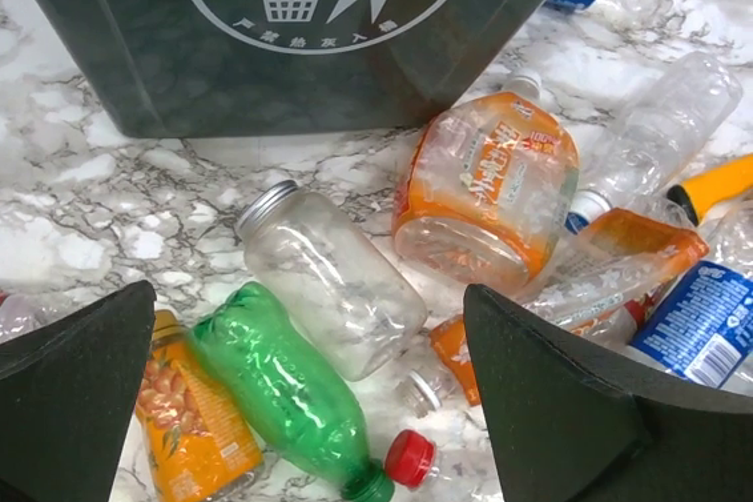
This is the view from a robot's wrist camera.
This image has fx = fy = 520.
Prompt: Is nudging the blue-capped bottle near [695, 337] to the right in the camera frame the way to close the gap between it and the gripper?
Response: no

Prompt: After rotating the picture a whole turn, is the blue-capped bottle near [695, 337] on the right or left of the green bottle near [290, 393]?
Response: right

